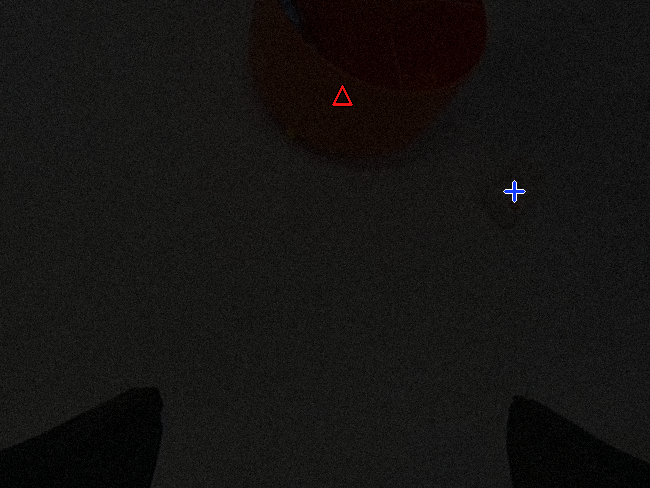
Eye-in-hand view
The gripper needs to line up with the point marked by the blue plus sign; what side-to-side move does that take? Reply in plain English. From here, 12.4cm to the right.
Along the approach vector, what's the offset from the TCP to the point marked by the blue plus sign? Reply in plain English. 31.2cm from the fingertips.
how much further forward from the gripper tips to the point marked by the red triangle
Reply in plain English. 27.2cm from the fingertips.
